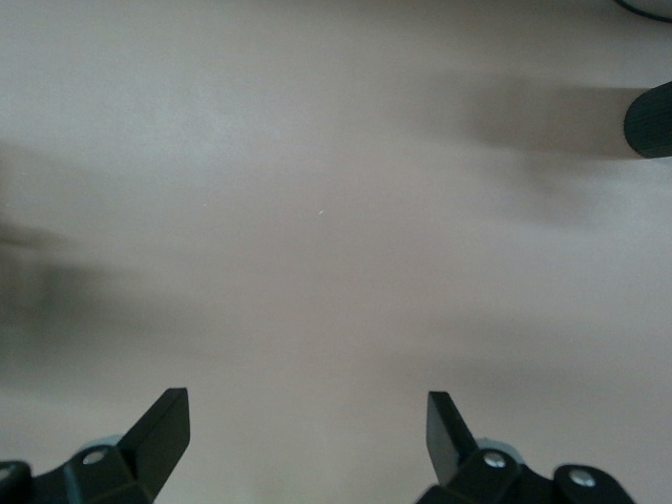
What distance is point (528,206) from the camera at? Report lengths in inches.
about 23.4 in
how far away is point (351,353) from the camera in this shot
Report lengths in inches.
about 24.8 in
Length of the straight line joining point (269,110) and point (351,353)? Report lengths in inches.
about 15.1 in
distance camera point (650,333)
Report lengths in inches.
about 24.1 in
